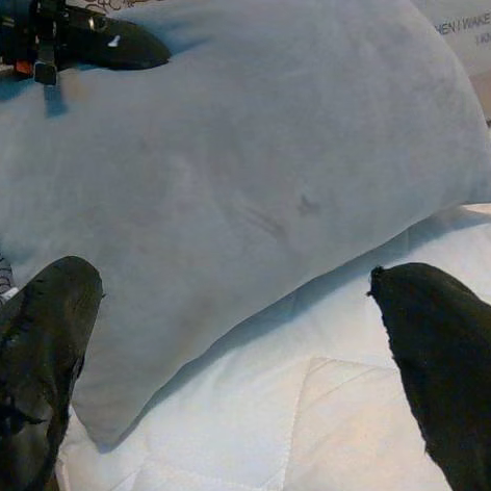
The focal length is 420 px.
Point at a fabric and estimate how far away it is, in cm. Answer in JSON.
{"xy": [215, 177], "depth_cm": 24.1}
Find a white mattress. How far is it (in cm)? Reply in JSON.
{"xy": [291, 410], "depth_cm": 24.8}
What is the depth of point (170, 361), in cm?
24.0
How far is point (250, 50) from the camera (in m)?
0.261
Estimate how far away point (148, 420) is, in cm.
26.3
